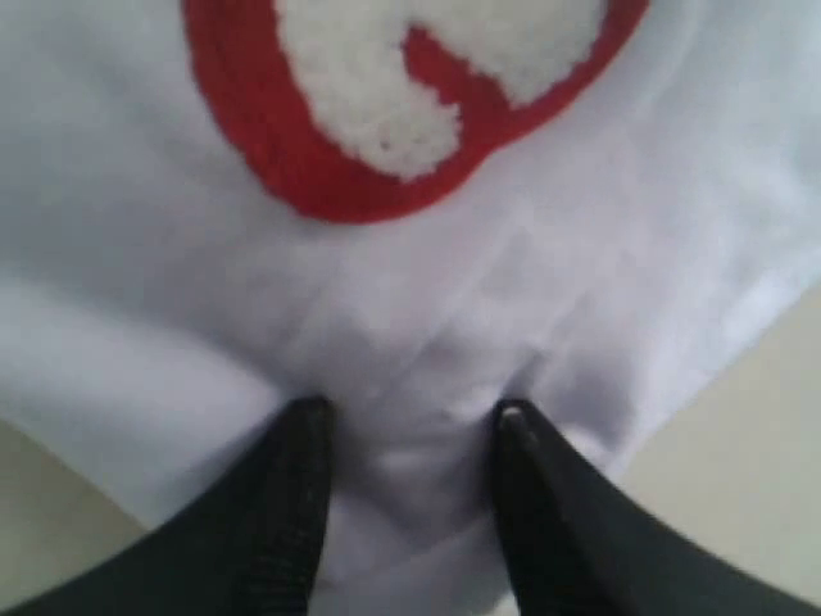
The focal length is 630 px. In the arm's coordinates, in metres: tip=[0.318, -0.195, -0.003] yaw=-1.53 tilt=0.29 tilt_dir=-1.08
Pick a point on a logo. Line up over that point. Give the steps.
Logo: at (334, 167)
Spot straight below the gripper: (416, 448)
Offset right in the picture ~ -0.017 m
Offset up in the picture ~ 0.054 m
Picture right, in the arm's axes = (cos(yaw), sin(yaw)) = (cos(-1.53), sin(-1.53)) = (0.041, -0.999)
Picture up, in the arm's axes = (-sin(yaw), cos(yaw)) = (0.999, 0.041)
Move = offset right * picture right + offset up * picture up = -0.017 * (0.041, -0.999) + 0.054 * (0.999, 0.041) = (0.053, 0.019) m
Goal = tip + move = (0.318, -0.195) + (0.053, 0.019) = (0.371, -0.176) m
Length of the move = sqrt(0.053**2 + 0.019**2) = 0.056 m
Lined up before moving (within 0.02 m)? 0.056 >= 0.02, so no
